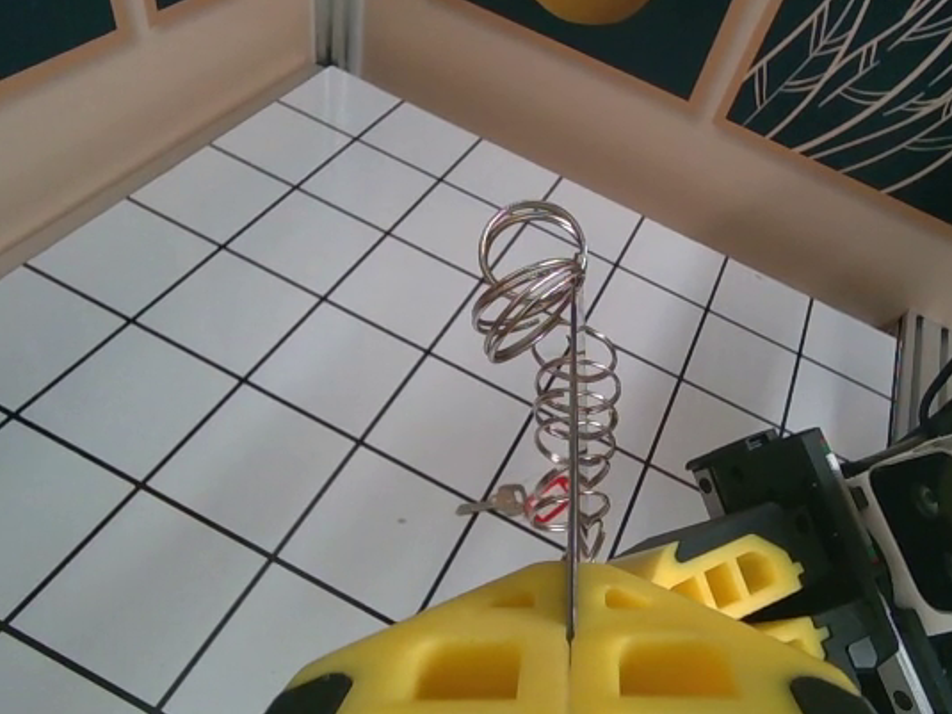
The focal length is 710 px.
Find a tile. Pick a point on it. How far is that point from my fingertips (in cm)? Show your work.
Where the fingertips would meet: pixel (571, 596), depth ≈ 9.4 cm
Tile: pixel (127, 406), depth ≈ 48.6 cm
Ahead = object depth − fingertip depth = 48.6 − 9.4 = 39.2 cm
Right of the fingertips ≈ -30.3 cm
Down from the fingertips ≈ 1.2 cm
Distance = √(ahead² + right² + down²) = √(39.2² + (-30.3)² + 1.2²) = 49.6 cm
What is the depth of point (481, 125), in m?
0.84
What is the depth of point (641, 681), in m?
0.07
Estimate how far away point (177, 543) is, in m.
0.44
